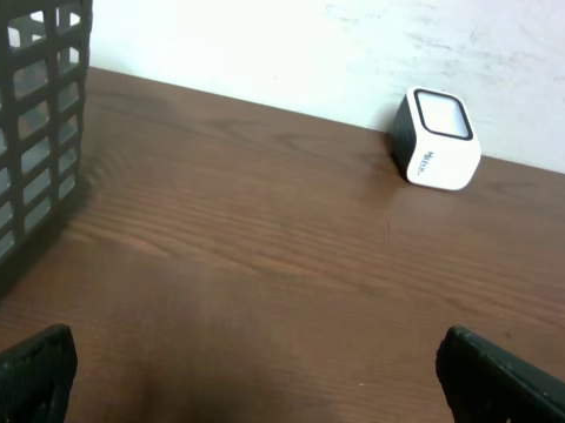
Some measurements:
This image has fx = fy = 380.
Operator: Looking at this photo, is the spot at pixel (151, 367) farther from the camera than the spot at pixel (91, 239)? Reply YES or NO.
Robot: NO
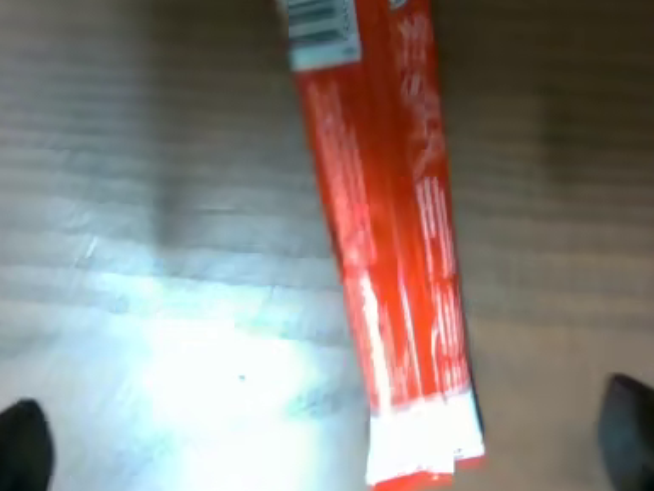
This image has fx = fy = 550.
Operator: Looking at this photo, is the spot at pixel (277, 447) farther from the camera than the spot at pixel (7, 41)? Reply YES or NO.
Robot: YES
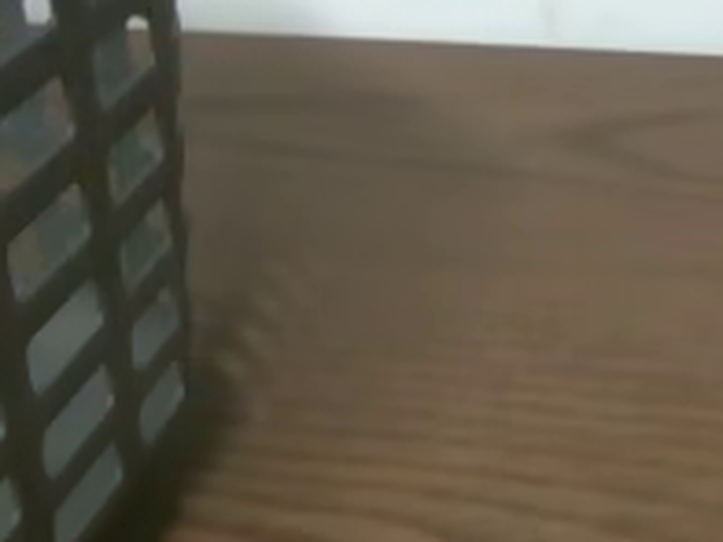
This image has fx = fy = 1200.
Operator: Looking at this photo, is the spot at pixel (116, 296) farther from the camera than the spot at pixel (197, 49)? Reply YES or NO.
Robot: NO
